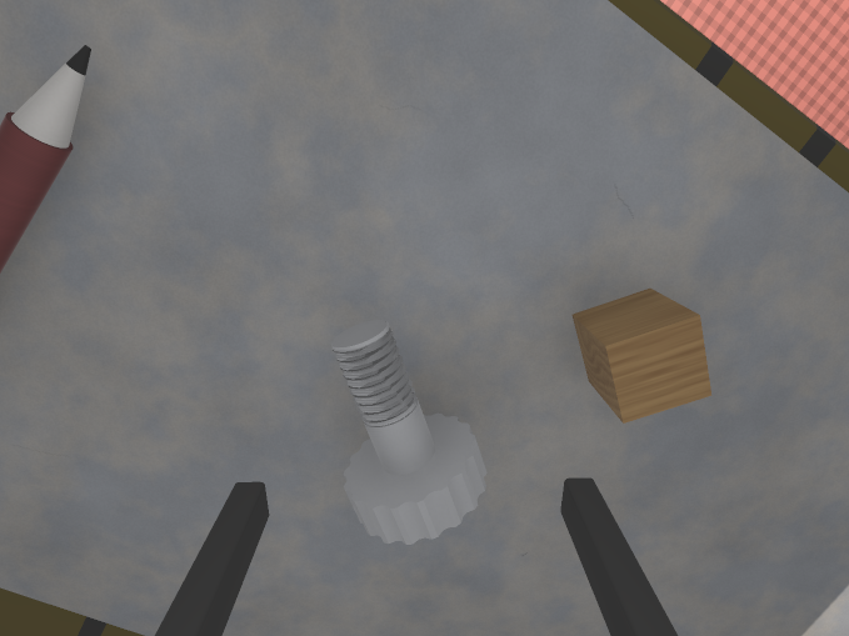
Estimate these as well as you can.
Input: how far to strafe and how far to raise or lower to aim at the block at (643, 354)
A: right by 3 inches / up by 1 inch B: left by 3 inches / up by 1 inch C: left by 3 inches / down by 1 inch D: right by 3 inches / down by 1 inch
Output: A
Input: how far to strafe and how far to raise or lower to aim at the marker at (21, 171)
A: right by 4 inches / down by 3 inches B: left by 4 inches / down by 3 inches C: left by 4 inches / up by 3 inches D: right by 4 inches / up by 3 inches
Output: C
Input: how far to strafe and how far to raise or lower to aim at the point at (99, 599)
A: left by 6 inches / up by 4 inches B: left by 6 inches / down by 4 inches C: right by 6 inches / down by 4 inches D: right by 6 inches / up by 4 inches
Output: B
Input: how far to strafe and how far to raise or lower to aim at the point at (5, 250)
A: left by 5 inches / up by 2 inches B: right by 5 inches / down by 2 inches C: left by 5 inches / down by 2 inches D: right by 5 inches / up by 2 inches
Output: A
Input: how far to strafe and how far to raise or lower to aim at the point at (273, 134)
A: left by 2 inches / up by 4 inches B: left by 2 inches / down by 4 inches C: right by 2 inches / down by 4 inches D: right by 2 inches / up by 4 inches
Output: A
Input: What depth would a depth sensor at the camera report for the bolt at (411, 462)?
A: 12 inches B: 6 inches
Output: B
Input: fingertips to the point at (99, 599), forward component along the tool axis only?
Output: 2 inches.
Input: Along the approach direction, how far must the gripper still advance to reach the block at (643, 354)?
Output: 1 inch.
